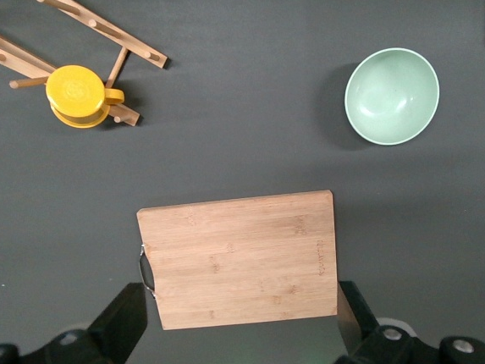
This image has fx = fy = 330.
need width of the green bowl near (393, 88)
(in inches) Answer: 5.2 in
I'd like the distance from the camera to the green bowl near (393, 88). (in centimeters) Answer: 50.0 cm
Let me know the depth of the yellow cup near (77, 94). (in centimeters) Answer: 41.3 cm
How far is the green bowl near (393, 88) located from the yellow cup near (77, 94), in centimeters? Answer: 44.4 cm
